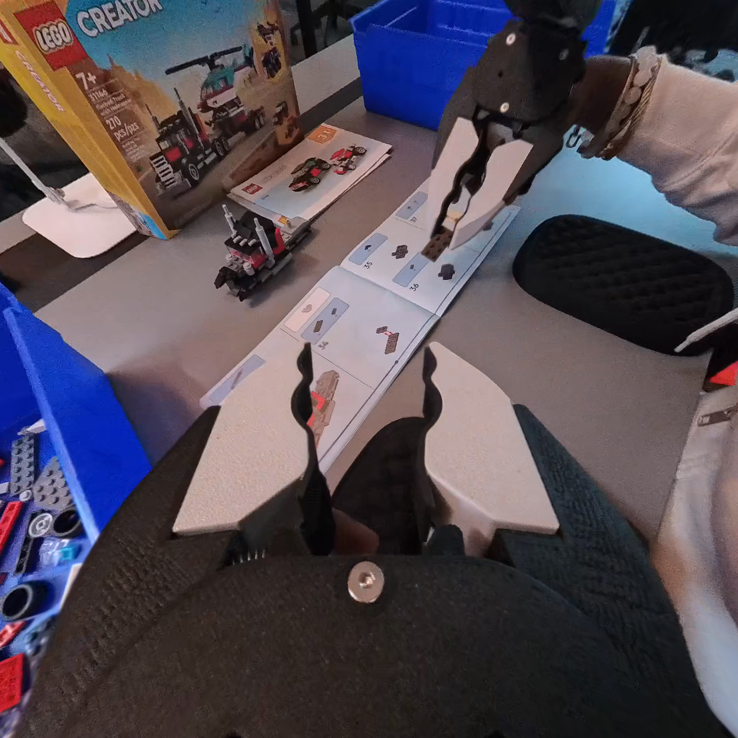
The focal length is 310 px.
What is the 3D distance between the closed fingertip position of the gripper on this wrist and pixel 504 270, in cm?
25.1

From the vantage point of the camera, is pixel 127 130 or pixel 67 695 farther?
pixel 127 130

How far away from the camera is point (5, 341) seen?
0.227 m

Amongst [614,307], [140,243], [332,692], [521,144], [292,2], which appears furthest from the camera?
[292,2]

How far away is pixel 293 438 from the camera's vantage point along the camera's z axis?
0.080 metres

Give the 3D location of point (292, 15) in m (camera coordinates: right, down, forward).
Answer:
(-0.670, -3.089, 2.706)

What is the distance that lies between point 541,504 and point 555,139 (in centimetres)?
27.5

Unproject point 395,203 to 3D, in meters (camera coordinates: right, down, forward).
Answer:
(0.033, -0.206, 0.387)

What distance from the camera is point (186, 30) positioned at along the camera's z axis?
291 millimetres

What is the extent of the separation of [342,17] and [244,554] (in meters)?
3.674

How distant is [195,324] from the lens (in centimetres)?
31.0

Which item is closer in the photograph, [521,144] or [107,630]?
[107,630]

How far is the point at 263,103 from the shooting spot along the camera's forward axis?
0.386 metres

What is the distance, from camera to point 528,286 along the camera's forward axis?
0.306 meters

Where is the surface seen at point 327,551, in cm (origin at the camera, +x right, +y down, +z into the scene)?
(-2.5, 11.1, 18.9)

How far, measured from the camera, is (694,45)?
4.357 ft

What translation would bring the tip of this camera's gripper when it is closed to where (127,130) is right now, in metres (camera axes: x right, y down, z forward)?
(-0.227, -0.215, 0.148)

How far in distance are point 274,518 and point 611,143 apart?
0.387m

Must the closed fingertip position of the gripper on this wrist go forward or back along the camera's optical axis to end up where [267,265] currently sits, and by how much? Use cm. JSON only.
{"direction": "forward", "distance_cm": 18.1}

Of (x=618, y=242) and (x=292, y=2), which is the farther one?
(x=292, y=2)

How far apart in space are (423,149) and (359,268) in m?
0.246

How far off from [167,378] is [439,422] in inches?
11.15

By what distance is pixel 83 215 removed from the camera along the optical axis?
1.303 feet

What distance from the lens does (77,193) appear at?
418 mm

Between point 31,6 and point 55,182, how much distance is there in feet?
6.793

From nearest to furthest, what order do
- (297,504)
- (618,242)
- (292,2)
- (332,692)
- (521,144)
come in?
(332,692), (297,504), (521,144), (618,242), (292,2)

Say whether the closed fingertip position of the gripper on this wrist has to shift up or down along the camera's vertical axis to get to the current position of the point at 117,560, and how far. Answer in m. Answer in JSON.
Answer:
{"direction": "down", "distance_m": 0.044}
